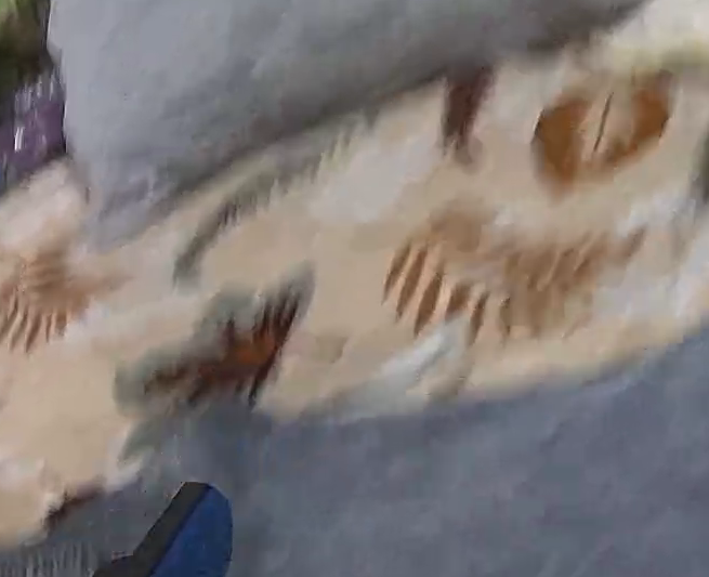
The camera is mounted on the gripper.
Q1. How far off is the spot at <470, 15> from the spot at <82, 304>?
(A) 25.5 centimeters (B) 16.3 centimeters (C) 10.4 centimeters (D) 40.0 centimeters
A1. D

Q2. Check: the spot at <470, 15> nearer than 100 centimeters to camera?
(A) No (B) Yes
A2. B

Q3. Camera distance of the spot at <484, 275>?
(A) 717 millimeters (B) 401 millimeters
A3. B

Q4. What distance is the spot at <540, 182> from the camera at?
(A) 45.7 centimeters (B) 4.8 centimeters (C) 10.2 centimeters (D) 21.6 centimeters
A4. A

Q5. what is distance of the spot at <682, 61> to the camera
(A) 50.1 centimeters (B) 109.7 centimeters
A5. A

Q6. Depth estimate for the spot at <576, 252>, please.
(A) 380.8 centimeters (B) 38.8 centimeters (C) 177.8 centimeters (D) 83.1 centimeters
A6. B

